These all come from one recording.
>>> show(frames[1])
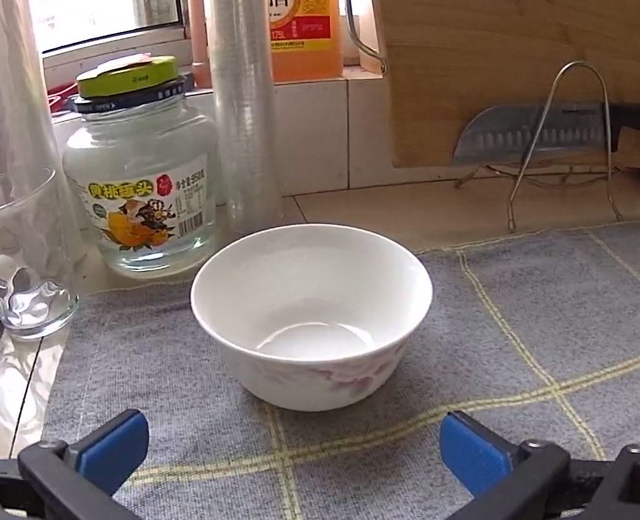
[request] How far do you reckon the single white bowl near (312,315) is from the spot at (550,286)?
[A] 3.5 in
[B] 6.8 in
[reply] [B] 6.8 in
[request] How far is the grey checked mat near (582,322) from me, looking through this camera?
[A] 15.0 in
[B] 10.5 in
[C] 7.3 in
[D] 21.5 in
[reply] [B] 10.5 in
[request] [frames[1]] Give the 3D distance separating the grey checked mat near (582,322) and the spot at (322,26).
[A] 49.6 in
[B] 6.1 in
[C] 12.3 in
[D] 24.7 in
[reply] [C] 12.3 in
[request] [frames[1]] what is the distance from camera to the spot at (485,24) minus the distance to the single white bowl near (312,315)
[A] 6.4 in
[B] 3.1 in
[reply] [B] 3.1 in
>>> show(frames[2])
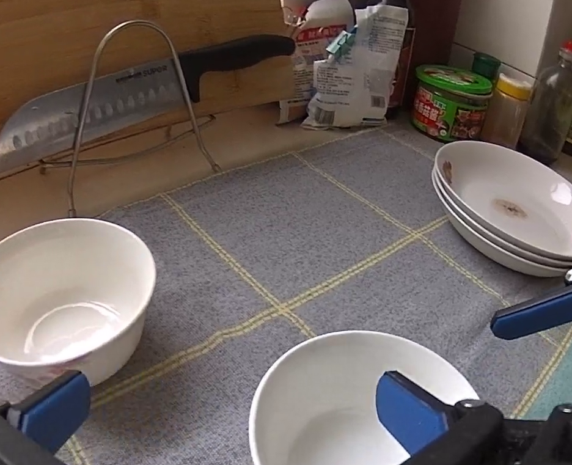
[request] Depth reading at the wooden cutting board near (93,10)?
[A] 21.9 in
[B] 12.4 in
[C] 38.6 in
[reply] [B] 12.4 in
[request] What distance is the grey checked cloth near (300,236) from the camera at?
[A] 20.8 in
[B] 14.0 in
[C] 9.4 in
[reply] [B] 14.0 in
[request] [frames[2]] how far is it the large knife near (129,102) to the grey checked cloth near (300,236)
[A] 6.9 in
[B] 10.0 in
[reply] [A] 6.9 in
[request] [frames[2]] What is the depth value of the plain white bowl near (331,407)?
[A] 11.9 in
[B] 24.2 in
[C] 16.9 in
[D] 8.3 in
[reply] [D] 8.3 in
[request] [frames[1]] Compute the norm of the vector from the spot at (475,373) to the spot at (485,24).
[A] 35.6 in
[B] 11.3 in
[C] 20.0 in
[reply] [B] 11.3 in
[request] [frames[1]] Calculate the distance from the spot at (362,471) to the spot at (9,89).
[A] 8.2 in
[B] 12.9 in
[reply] [B] 12.9 in
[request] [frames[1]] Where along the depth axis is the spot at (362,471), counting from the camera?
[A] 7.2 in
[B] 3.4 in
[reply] [A] 7.2 in
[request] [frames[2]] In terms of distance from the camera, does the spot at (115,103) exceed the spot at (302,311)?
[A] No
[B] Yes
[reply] [B] Yes
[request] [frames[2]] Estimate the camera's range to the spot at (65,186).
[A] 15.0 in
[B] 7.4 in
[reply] [A] 15.0 in
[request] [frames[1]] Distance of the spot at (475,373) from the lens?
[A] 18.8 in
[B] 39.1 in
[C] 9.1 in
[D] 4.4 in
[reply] [C] 9.1 in
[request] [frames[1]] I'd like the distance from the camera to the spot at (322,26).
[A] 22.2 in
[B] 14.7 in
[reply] [B] 14.7 in
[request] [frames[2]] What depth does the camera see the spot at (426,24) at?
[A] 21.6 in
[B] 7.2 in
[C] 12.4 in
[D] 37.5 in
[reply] [A] 21.6 in
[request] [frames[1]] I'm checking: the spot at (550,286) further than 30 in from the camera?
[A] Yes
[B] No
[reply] [B] No
